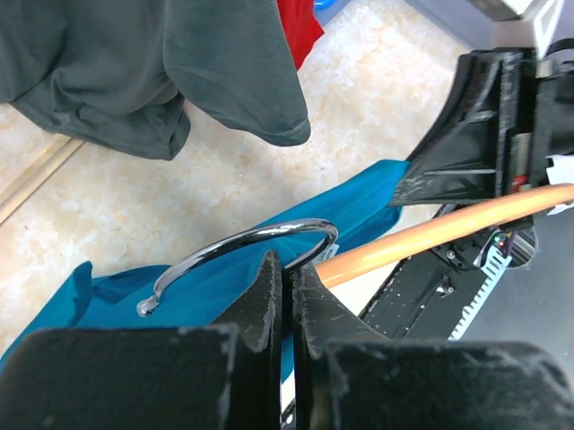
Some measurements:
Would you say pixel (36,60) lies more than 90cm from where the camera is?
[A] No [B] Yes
A
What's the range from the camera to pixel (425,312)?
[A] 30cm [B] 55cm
B
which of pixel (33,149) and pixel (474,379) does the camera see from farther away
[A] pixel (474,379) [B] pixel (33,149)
B
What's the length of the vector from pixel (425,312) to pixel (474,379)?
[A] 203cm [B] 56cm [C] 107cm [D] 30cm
B
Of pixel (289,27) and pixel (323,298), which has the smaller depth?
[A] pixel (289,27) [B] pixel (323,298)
B
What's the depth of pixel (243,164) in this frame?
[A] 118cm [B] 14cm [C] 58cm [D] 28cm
C
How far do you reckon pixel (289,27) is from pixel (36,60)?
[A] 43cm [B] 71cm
A
